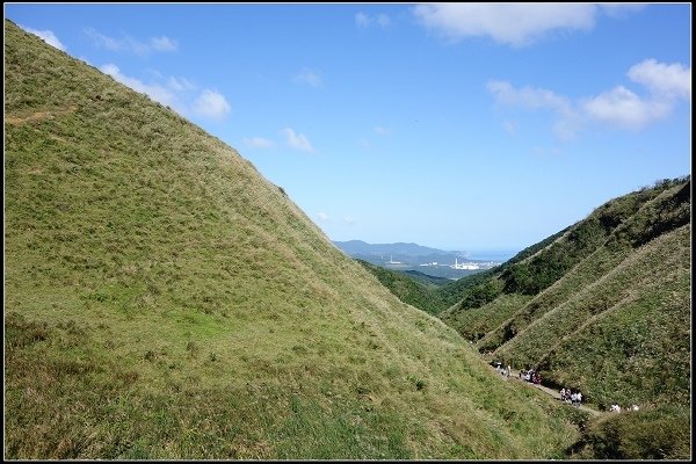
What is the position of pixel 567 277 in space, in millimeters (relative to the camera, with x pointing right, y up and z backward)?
(35431, -7385, -75688)

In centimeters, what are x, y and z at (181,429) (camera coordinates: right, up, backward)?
(-608, -722, -1714)

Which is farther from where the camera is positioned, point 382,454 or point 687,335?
point 687,335

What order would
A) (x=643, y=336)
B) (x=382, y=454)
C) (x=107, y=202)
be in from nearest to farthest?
1. (x=382, y=454)
2. (x=107, y=202)
3. (x=643, y=336)

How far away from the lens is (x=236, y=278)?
98.4ft

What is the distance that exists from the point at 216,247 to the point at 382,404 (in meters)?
16.9

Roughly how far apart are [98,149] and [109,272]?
61.3 feet

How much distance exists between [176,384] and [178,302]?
769cm

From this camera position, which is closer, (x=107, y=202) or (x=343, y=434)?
(x=343, y=434)

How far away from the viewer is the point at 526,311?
72.9 metres

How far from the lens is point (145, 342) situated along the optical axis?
2167 cm

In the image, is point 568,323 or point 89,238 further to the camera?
point 568,323

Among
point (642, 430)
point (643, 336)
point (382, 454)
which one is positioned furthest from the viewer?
point (643, 336)

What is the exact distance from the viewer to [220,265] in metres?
31.0

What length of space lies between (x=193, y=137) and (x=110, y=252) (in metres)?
26.8

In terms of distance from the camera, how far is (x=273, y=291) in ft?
98.7

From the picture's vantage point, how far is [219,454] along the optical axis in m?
16.7

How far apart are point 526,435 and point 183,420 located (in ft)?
68.1

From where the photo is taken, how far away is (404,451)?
19188 millimetres

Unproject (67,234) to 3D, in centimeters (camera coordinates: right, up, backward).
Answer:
(-1724, -18, -2889)

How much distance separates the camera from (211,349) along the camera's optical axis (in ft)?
73.3

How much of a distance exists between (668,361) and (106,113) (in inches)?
2200

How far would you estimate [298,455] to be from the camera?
17.6 m
